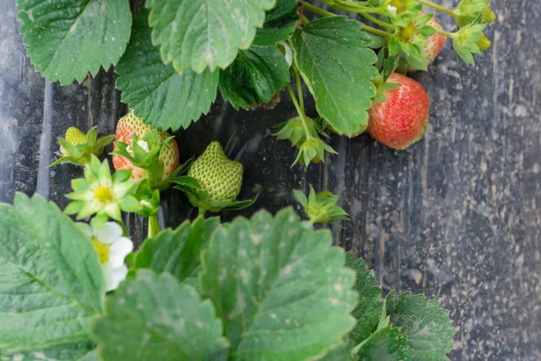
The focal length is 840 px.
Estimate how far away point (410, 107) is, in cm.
47.7
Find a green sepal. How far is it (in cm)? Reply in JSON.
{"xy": [205, 198], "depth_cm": 44.0}
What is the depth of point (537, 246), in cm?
55.5
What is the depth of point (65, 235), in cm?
34.7
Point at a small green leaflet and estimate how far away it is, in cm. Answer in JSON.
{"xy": [337, 70], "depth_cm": 41.6}
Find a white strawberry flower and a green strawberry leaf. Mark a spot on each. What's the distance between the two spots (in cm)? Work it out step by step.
White strawberry flower: pixel (110, 251), depth ≈ 36.0 cm
Green strawberry leaf: pixel (157, 322), depth ≈ 31.4 cm
Gap in the image plane ≈ 3.5 cm
Depth gap = 36.0 - 31.4 = 4.6 cm
Total distance = √(gap in the image plane² + depth gap²) = √(3.5² + 4.6²) = 5.8 cm
